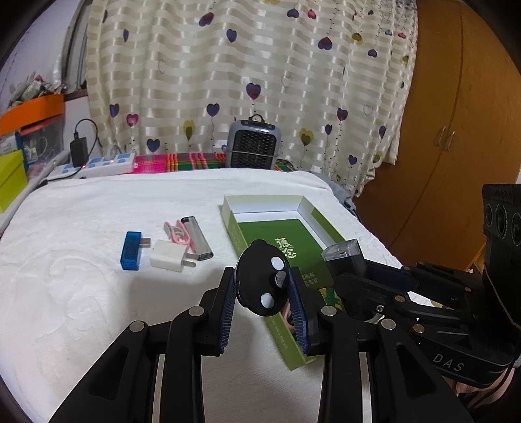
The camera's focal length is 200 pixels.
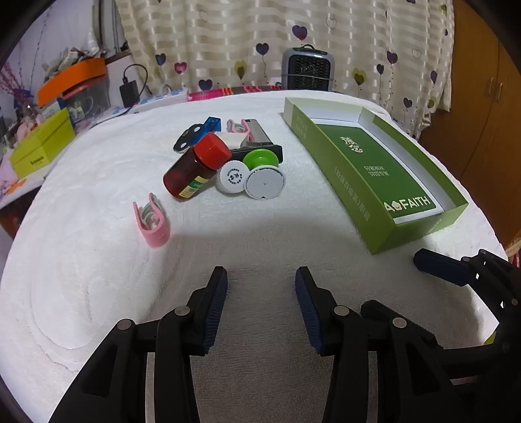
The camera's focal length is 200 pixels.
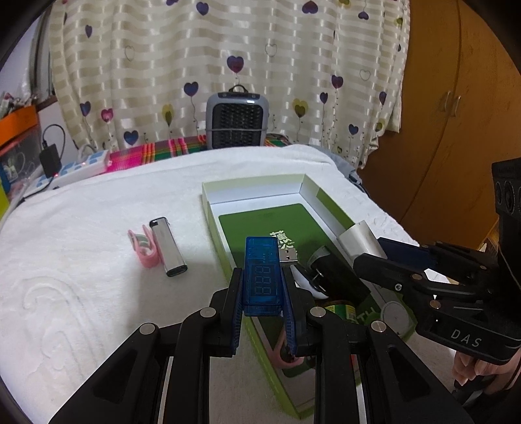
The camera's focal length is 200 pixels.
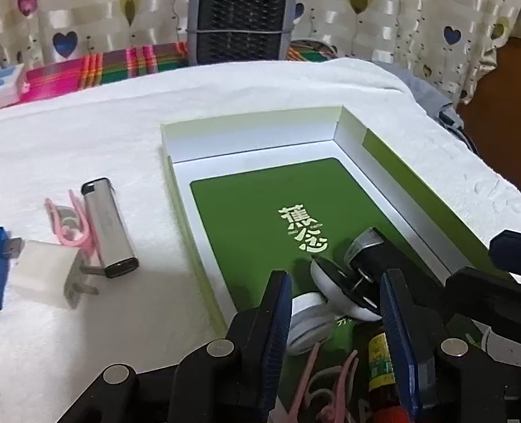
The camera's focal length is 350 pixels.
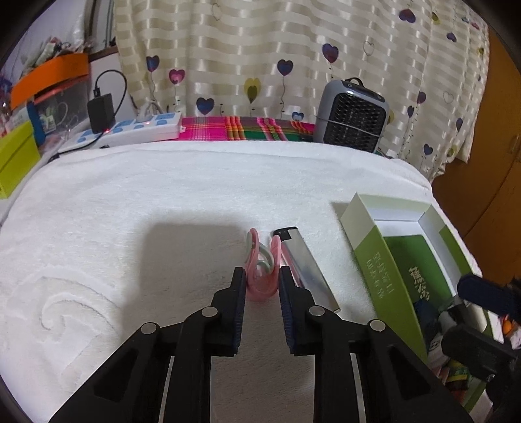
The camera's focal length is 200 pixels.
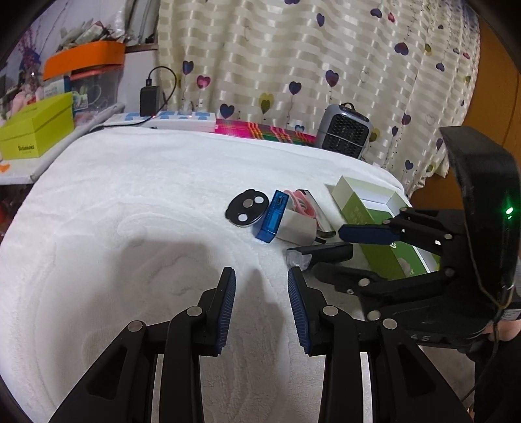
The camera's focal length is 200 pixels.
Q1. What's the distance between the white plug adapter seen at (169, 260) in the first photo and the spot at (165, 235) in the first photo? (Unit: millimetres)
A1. 61

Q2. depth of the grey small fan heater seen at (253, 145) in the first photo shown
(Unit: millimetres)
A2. 418

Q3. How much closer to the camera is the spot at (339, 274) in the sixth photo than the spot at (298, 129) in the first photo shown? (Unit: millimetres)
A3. 631

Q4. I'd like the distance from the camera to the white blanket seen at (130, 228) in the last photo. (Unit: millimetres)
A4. 161

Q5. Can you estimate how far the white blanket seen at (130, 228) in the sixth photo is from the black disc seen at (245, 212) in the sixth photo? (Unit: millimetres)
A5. 116

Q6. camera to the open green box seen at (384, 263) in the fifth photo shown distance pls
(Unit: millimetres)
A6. 120

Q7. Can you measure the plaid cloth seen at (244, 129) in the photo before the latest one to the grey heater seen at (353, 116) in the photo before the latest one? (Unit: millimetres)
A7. 195

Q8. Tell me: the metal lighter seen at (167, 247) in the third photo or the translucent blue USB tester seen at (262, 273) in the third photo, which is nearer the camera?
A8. translucent blue USB tester

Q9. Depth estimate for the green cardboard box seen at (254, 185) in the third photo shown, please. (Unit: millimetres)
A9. 255

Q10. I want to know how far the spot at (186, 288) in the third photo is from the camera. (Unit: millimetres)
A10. 167

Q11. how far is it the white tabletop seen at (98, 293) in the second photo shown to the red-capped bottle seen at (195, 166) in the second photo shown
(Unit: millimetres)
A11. 125

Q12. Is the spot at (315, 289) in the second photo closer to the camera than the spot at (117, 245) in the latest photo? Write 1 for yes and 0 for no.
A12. 1

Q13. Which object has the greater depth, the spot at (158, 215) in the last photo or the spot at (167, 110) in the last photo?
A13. spot at (167, 110) in the last photo

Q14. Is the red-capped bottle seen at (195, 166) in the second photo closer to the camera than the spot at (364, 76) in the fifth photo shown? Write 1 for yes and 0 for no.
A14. 1

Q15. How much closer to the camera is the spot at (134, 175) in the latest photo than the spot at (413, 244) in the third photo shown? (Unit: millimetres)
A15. 37

